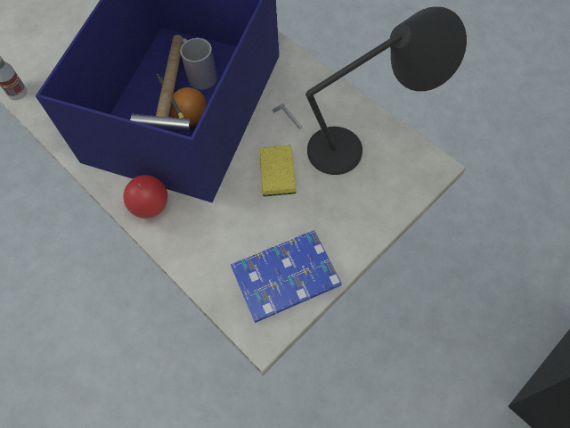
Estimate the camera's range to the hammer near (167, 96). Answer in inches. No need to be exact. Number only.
45

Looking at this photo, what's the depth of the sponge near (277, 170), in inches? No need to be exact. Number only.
44

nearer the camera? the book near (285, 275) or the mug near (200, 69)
book

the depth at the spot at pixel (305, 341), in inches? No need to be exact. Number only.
76

